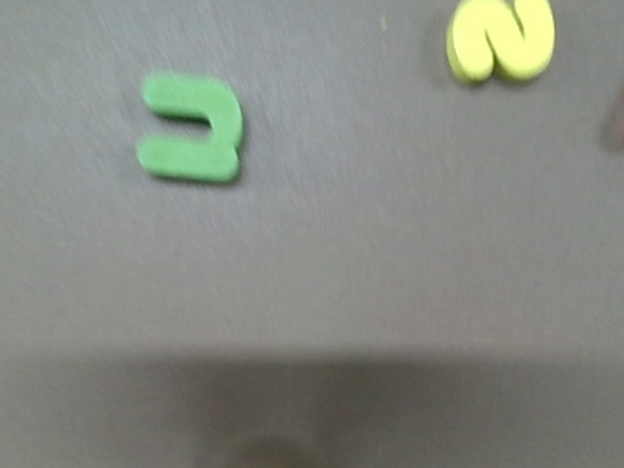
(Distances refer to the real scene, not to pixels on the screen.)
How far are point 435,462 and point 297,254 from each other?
0.065 m

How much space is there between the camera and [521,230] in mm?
159

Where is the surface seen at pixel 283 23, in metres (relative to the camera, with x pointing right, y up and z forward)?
(-0.007, 0.052, 0.158)

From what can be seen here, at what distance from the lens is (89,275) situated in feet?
0.503

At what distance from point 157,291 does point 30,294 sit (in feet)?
0.105

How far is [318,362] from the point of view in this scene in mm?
156

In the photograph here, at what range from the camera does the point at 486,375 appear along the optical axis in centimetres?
15.8

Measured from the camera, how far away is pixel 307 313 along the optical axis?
15.6cm

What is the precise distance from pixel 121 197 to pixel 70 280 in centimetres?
2.4

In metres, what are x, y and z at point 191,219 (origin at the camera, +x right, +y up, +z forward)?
(-0.030, 0.003, 0.155)

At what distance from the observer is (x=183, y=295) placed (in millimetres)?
154

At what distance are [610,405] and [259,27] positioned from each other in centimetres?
13.3

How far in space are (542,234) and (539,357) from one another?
3.2 cm

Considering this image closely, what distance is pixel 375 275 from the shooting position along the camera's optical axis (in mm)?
157

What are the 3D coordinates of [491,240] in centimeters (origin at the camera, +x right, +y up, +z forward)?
(4.6, -0.2, 15.9)

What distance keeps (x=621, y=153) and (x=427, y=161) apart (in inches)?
1.97

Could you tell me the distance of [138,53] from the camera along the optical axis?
0.156 m

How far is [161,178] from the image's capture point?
0.155 metres
